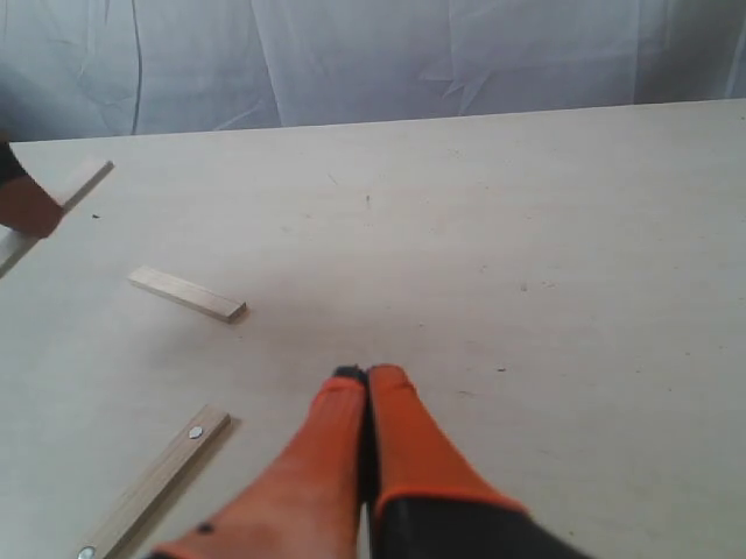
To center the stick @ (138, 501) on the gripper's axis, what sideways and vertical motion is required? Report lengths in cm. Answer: You'd move 11.9 cm to the left and 15.4 cm down.
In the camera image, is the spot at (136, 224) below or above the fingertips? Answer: The spot at (136, 224) appears above the fingertips in the camera image.
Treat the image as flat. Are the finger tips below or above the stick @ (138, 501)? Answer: The finger tips appear above the stick @ (138, 501) in the image.
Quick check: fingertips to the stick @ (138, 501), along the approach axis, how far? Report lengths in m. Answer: Around 0.138 m to go.
